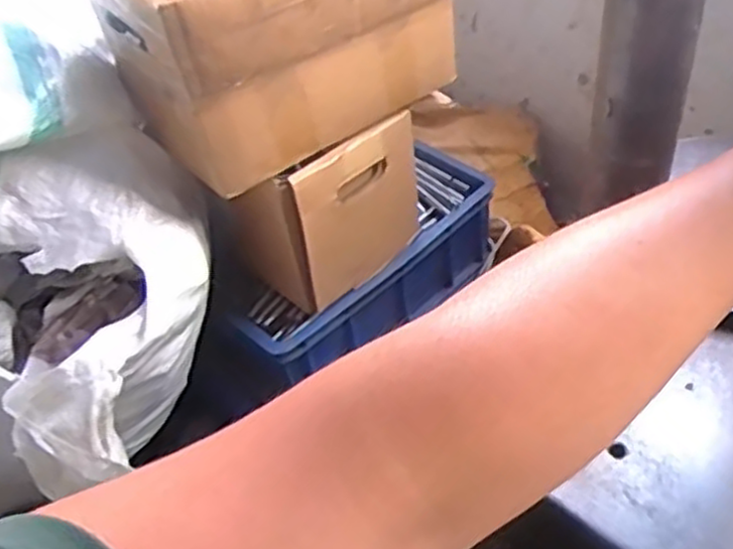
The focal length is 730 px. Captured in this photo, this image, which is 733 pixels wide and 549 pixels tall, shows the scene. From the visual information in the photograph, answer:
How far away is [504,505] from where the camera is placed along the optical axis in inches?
11.25

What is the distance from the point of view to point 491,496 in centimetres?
27.6

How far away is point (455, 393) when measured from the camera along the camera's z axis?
0.831ft

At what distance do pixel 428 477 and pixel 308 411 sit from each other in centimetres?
4.7

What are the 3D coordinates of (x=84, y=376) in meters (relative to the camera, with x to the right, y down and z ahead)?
(-0.223, 0.080, 0.652)

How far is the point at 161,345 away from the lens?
721mm

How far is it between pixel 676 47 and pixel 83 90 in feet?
1.84

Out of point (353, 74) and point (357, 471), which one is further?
point (353, 74)

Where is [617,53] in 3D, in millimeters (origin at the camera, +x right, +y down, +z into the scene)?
(163, -143, 447)

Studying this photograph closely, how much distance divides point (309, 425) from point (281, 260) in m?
0.58

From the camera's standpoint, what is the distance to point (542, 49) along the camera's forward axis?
123.3cm

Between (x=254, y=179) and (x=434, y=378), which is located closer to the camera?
(x=434, y=378)

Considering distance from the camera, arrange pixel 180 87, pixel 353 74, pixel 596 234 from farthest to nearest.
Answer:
pixel 353 74 > pixel 180 87 > pixel 596 234

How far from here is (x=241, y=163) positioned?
0.72 metres

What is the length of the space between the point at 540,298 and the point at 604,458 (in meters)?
0.32

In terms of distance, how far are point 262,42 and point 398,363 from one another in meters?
0.47

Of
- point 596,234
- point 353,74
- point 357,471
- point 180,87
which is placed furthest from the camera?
point 353,74

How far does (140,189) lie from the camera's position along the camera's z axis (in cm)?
79.2

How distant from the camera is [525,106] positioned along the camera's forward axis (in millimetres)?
1334

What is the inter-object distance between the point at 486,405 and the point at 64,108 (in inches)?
23.66

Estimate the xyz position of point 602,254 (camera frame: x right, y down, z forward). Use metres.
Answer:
(0.097, -0.008, 0.290)

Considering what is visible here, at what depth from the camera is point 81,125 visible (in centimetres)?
71.0

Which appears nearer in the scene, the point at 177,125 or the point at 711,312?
the point at 711,312
